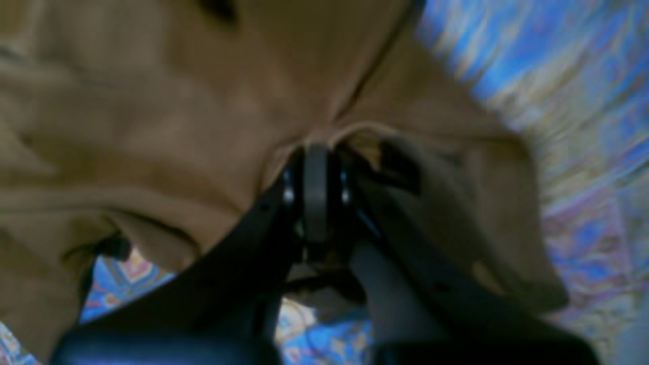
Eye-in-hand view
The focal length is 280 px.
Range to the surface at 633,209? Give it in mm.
Approx. 176 millimetres
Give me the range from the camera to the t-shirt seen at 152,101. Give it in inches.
Approx. 5.7 inches
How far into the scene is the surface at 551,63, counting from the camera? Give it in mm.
Approx. 156 millimetres
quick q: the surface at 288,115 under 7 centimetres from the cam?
No
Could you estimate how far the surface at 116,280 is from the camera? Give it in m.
Approx. 0.187 metres
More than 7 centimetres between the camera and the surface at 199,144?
Yes
